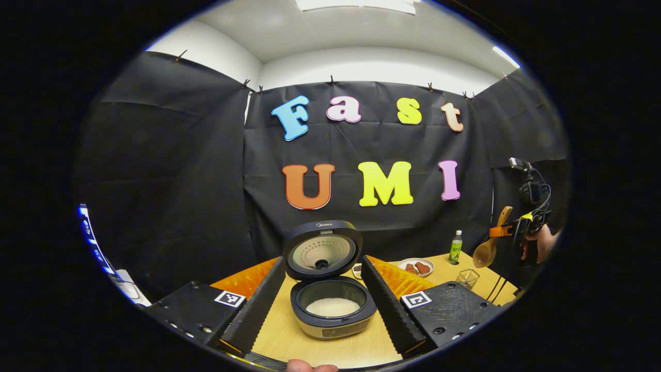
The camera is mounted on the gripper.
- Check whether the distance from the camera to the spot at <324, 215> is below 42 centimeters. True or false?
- false
